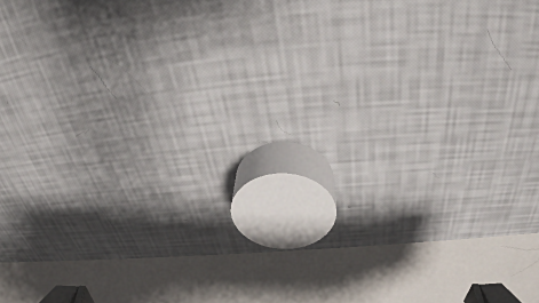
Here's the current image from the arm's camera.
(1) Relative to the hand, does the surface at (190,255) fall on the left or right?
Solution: left
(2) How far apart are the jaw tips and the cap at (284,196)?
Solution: 2.7 centimeters
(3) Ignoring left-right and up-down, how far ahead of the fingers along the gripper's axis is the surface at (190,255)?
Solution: 3.9 centimeters
